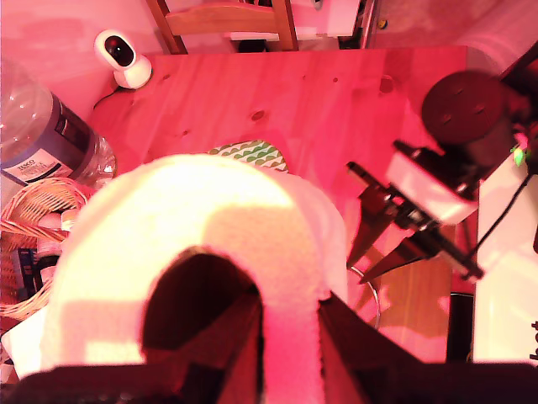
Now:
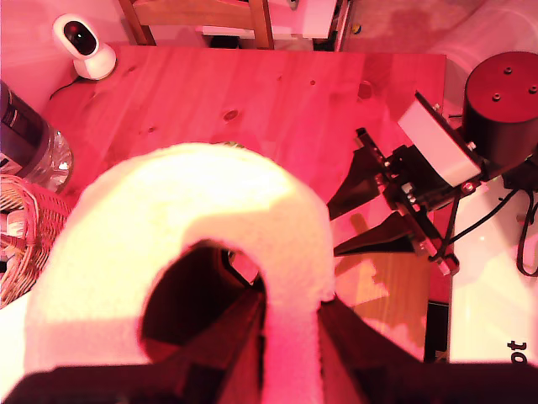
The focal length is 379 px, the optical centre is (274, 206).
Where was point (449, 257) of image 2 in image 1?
moved
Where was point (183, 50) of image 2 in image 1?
[213, 57]
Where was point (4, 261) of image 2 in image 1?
[58, 255]
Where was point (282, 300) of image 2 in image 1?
moved
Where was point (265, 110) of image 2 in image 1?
[290, 109]
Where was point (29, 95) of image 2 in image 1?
[75, 106]
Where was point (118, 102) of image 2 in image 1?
[155, 108]
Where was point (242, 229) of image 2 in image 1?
moved
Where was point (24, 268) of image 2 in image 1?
hidden
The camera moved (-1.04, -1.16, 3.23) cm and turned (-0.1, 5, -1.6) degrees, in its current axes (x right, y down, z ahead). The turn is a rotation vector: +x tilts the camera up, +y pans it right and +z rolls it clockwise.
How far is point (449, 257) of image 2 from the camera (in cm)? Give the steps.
In image 1: it moved, so can't triangulate
Depth ≈ 31.6 cm
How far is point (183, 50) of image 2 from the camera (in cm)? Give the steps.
In image 1: (213, 57)
Lens distortion: small
With the camera's turn undone = (213, 57) rotated by (0.1, -5, 1.6) degrees = (183, 51)
Disparity in y = 51 - 50 = 1 px, too small to triangulate
Depth ≈ 71.0 cm
